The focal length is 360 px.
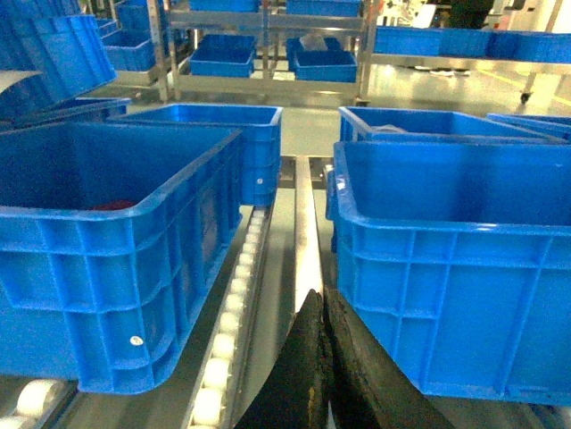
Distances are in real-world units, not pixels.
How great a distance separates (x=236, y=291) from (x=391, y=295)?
249 millimetres

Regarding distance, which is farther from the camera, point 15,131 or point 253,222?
point 253,222

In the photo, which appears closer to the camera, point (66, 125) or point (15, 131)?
point (15, 131)

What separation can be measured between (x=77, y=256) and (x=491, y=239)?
283 mm

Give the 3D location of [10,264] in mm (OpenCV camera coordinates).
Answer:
(-198, 30, 251)

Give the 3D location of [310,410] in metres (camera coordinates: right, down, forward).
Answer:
(0.003, 0.033, 0.063)

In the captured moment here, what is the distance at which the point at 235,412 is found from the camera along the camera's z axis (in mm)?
343

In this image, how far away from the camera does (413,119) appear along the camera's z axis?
42.04 inches

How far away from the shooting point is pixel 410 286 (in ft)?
0.874

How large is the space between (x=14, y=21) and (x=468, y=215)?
89.5 centimetres

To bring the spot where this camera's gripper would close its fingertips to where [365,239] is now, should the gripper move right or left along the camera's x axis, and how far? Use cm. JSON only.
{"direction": "right", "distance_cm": 4.3}

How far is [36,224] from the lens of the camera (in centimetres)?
23.5

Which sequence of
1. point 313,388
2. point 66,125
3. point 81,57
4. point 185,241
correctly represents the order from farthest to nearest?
point 81,57
point 66,125
point 185,241
point 313,388

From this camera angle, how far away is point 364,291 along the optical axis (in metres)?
0.274

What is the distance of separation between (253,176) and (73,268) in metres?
0.488

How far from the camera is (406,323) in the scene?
0.281 meters

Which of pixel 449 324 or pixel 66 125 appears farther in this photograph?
pixel 66 125

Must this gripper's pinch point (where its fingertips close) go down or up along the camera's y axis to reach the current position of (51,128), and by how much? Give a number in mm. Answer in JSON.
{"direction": "up", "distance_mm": 176}

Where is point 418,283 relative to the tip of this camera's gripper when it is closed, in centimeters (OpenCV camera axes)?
(8.3, 2.2, 16.4)

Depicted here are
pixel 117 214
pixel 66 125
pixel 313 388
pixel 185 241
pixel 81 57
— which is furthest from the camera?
pixel 81 57

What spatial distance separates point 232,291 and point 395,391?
42.1cm

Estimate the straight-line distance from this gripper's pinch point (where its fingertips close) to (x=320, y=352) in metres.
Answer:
0.024

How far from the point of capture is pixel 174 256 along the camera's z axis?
1.036 ft

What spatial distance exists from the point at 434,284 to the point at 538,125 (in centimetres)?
80.8

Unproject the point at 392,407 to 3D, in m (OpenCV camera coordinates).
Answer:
(0.017, 0.033, 0.063)

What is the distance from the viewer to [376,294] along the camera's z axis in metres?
0.274

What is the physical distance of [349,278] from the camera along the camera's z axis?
0.290m
